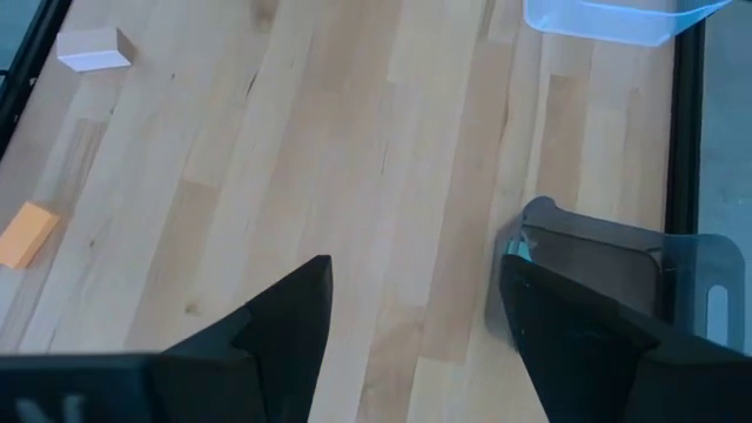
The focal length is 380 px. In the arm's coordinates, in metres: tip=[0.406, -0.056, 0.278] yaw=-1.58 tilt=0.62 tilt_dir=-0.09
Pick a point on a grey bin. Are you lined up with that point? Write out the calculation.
Grey bin: pixel (611, 282)
Going straight down, the gripper lands at: (368, 300)
Error right in the image ~ 0.260 m
Error up in the image ~ 0.018 m
Image right, in the arm's axes = (cos(yaw), sin(yaw)) = (cos(-1.58), sin(-1.58)) = (-0.009, -1.000)
Image up, in the arm's axes = (-sin(yaw), cos(yaw)) = (1.000, -0.009)
Move = error right * image right + error up * image up = 0.260 * (-0.009, -1.000) + 0.018 * (1.000, -0.009) = (0.016, -0.260) m
Goal = tip + move = (0.406, -0.056) + (0.016, -0.260) = (0.422, -0.316) m
Distance to move = sqrt(0.016**2 + (-0.260)**2) = 0.260 m
Lined up (within 0.02 m)? 0.260 >= 0.02, so no
